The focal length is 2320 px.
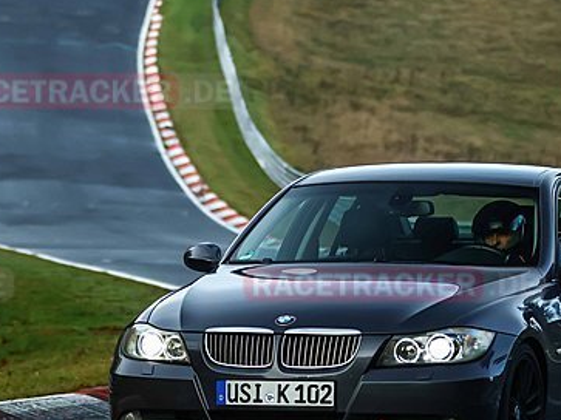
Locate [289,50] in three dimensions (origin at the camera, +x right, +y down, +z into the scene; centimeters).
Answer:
(25, -440, 6377)

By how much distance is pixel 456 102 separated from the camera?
59.2 m

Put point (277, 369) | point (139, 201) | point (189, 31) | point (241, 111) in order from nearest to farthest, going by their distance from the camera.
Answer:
point (277, 369)
point (139, 201)
point (241, 111)
point (189, 31)

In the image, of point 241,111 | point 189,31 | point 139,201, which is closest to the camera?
point 139,201

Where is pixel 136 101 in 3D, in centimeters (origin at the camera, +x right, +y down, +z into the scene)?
(-335, -254, 5431)

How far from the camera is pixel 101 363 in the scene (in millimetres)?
18886

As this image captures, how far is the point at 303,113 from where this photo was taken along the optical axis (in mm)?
55527

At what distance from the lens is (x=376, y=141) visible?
5306cm

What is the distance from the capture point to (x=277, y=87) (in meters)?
58.3

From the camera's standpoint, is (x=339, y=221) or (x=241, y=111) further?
(x=241, y=111)

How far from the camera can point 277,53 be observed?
6291 centimetres

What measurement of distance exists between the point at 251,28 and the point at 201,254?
179 feet

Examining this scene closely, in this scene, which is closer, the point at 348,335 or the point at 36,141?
the point at 348,335

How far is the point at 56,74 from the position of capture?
2187 inches

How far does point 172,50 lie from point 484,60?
34.9ft

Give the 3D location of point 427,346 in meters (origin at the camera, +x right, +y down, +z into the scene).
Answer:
(0.63, 0.59, 10.02)

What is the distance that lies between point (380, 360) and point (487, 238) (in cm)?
166

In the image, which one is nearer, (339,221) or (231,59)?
(339,221)

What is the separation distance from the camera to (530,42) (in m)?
68.9

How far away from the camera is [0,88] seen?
5427 cm

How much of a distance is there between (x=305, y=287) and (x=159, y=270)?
72.8 ft

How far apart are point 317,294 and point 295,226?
116 cm

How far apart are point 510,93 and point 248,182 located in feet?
54.0
